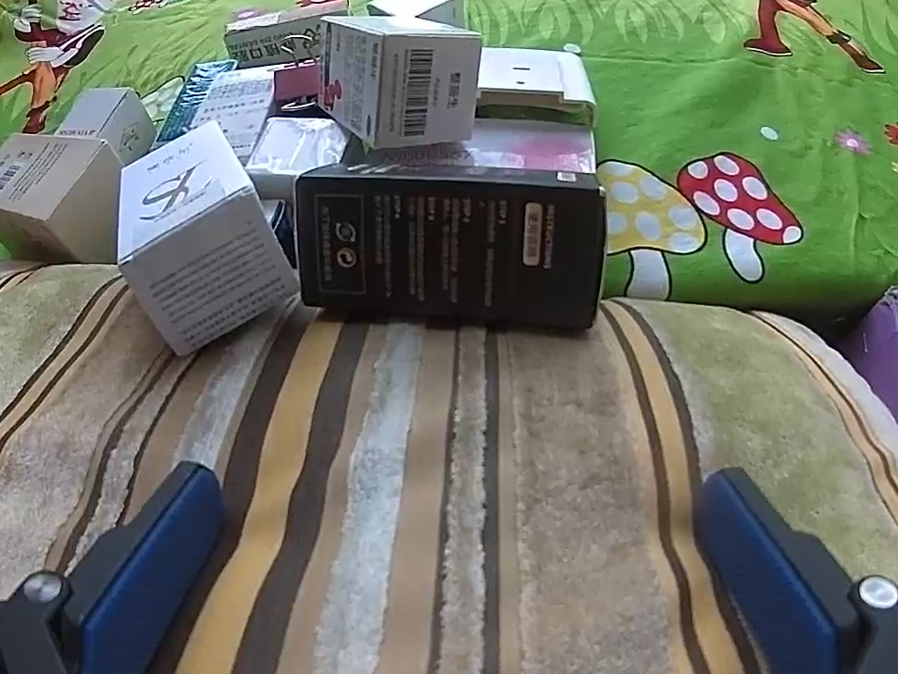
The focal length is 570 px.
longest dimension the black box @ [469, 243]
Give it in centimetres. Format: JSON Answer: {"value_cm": 8.3}
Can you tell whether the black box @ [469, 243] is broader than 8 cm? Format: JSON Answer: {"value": false}
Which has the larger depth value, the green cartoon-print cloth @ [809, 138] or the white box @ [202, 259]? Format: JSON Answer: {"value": "green cartoon-print cloth"}
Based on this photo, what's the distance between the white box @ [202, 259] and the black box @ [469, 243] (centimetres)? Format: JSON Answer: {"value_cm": 7.1}
